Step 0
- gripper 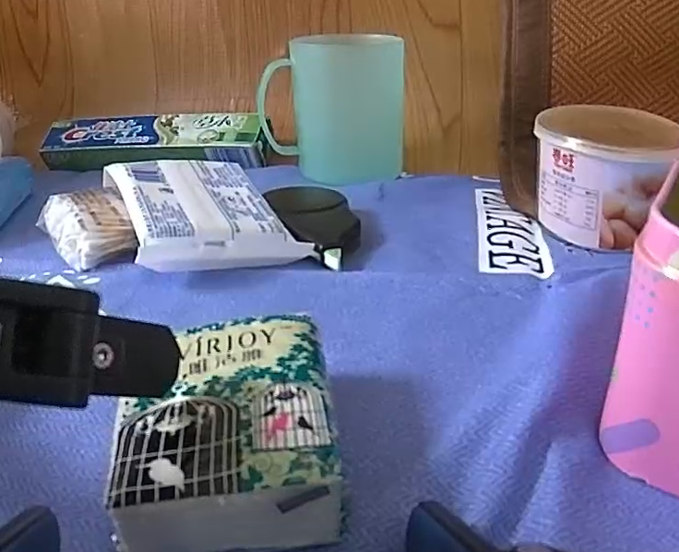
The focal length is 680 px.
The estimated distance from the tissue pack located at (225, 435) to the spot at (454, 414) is 0.074 metres.
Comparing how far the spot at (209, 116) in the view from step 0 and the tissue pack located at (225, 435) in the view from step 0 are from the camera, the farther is the spot at (209, 116) in the view from step 0.
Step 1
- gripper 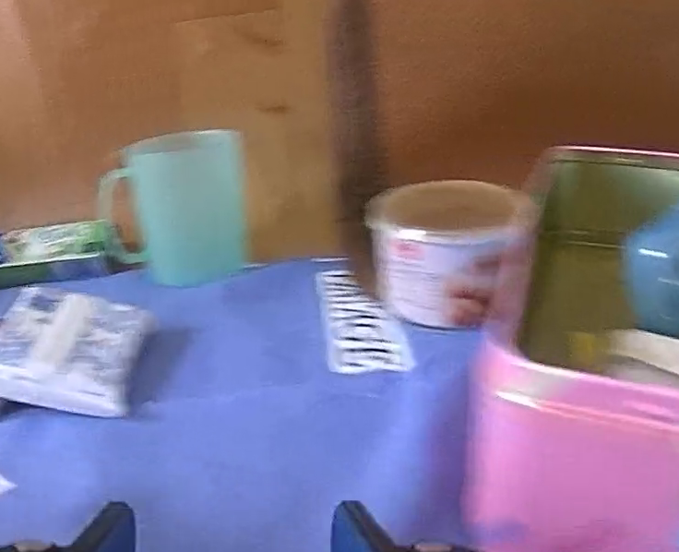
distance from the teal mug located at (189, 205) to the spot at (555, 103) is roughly 0.296 metres
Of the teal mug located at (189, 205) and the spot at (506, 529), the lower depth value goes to the spot at (506, 529).
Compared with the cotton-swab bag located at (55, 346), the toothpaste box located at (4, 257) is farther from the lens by 0.195 metres.
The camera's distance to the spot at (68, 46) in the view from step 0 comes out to 0.594 metres.
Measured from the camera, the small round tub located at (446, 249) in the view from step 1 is 0.348 metres away.
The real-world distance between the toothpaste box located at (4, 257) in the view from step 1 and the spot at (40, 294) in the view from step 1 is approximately 0.187 metres.
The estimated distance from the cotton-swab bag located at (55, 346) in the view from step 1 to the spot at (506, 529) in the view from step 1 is 0.226 metres.
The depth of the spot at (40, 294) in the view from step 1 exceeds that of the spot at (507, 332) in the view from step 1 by 0.157 metres.
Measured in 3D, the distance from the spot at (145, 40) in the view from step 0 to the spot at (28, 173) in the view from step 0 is 0.188 metres.
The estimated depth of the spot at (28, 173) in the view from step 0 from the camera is 0.461 metres.
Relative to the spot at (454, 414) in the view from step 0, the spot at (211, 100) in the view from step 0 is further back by 0.389 metres.
